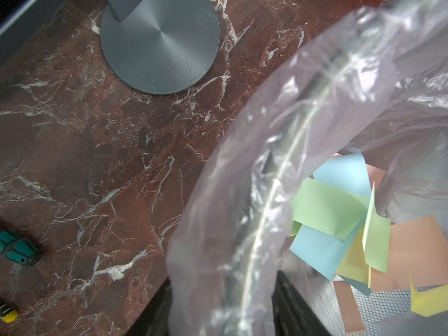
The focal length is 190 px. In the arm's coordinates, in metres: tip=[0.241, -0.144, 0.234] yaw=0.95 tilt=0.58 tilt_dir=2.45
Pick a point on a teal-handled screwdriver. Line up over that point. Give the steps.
Teal-handled screwdriver: pixel (18, 248)
Spot straight below the gripper: (219, 217)
Gap right in the picture ~ -0.293 m
Gap up in the picture ~ -0.037 m
Picture right, in the arm's axes = (cos(yaw), sin(yaw)) = (cos(0.95), sin(0.95)) = (0.582, 0.813)
Picture up, in the arm's axes = (-sin(yaw), cos(yaw)) = (-0.813, 0.582)
Move = gap right * picture right + gap up * picture up = -0.293 * (0.582, 0.813) + (-0.037) * (-0.813, 0.582) = (-0.140, -0.260) m
Goal = tip + move = (0.241, -0.144) + (-0.140, -0.260) = (0.101, -0.404) m
Distance to move = sqrt((-0.140)**2 + (-0.260)**2) = 0.295 m
Lined up already (within 0.02 m)? 0.295 >= 0.02, so no
